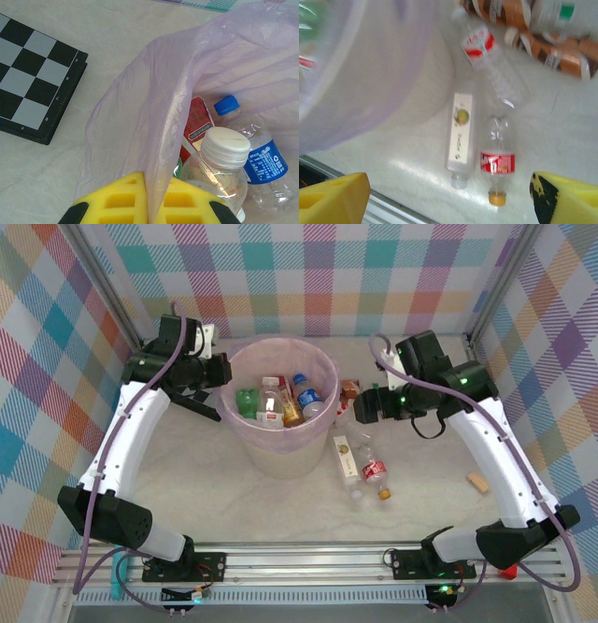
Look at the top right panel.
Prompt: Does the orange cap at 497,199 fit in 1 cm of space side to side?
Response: nope

